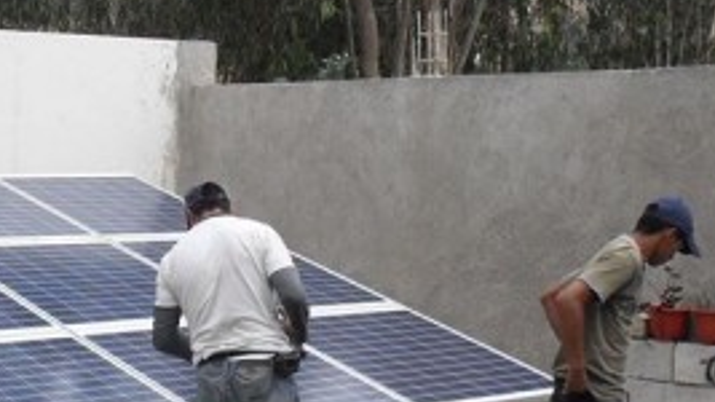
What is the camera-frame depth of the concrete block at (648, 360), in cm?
974.2
